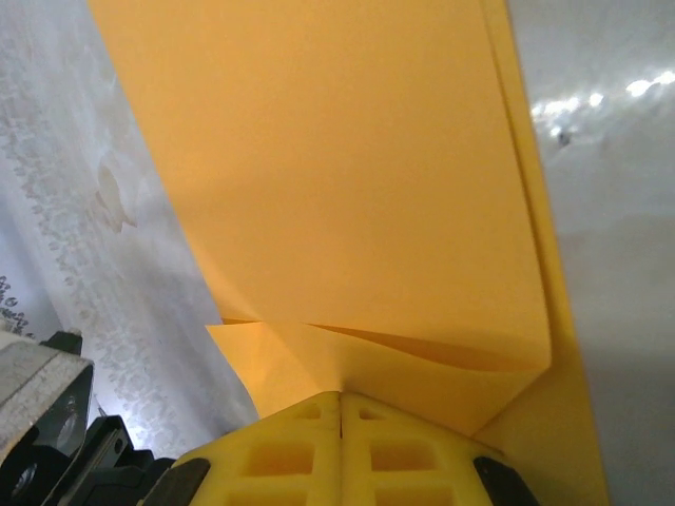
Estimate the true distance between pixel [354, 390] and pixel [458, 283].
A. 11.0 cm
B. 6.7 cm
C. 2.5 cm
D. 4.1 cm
D. 4.1 cm
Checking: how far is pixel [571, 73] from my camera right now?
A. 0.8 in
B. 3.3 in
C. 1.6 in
C. 1.6 in
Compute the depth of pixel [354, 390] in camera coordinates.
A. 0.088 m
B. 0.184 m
A. 0.088 m
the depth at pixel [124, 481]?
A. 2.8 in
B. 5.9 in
B. 5.9 in
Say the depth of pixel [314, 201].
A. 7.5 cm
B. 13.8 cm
A. 7.5 cm
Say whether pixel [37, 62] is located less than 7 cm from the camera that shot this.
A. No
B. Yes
A. No
